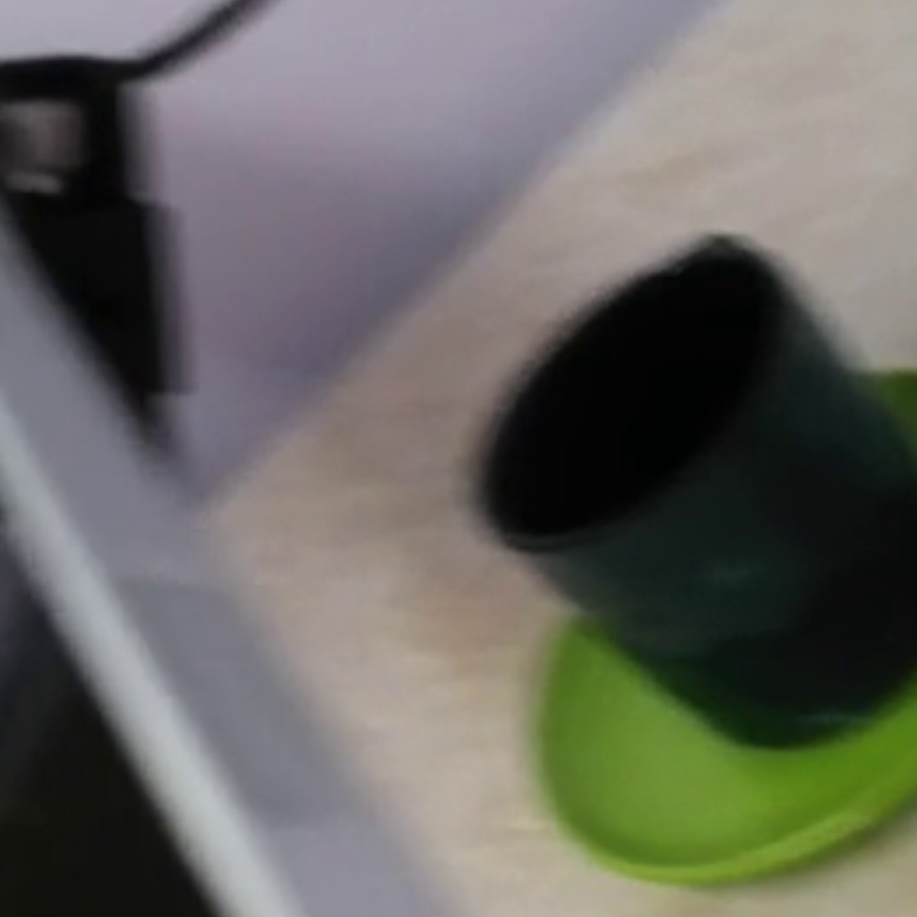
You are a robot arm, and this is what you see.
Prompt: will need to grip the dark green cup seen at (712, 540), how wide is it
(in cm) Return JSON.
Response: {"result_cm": 7.8}

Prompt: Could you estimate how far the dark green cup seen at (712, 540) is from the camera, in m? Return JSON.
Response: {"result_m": 0.357}

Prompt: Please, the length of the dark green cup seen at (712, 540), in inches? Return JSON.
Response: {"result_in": 4.5}

